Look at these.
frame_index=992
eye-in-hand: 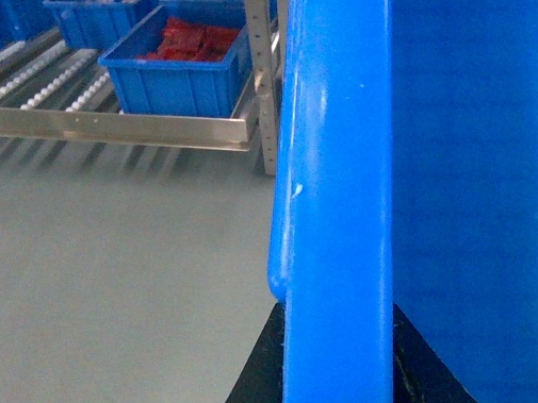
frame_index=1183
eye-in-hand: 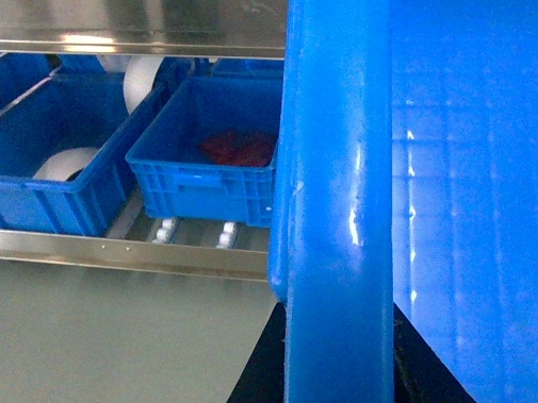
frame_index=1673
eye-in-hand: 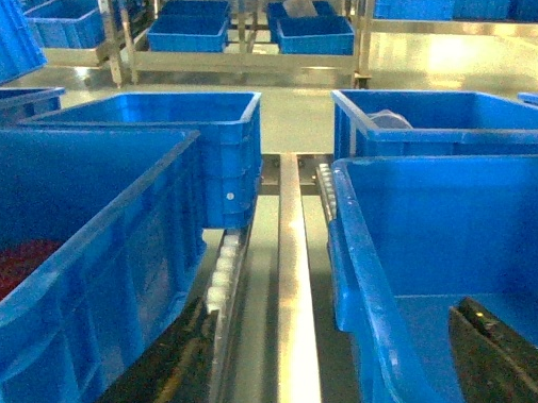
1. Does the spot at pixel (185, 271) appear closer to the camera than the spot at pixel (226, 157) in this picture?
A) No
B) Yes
B
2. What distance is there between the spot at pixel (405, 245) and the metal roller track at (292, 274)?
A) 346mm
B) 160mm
B
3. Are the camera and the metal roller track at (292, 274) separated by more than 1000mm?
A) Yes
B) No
B
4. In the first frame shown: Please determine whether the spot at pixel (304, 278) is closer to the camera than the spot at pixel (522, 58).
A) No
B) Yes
B
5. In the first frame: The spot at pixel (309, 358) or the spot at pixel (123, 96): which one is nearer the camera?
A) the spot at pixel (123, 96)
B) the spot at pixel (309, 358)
B
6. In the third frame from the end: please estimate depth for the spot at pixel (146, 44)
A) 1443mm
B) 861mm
A
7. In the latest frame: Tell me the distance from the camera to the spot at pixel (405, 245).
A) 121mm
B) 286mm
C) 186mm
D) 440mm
D
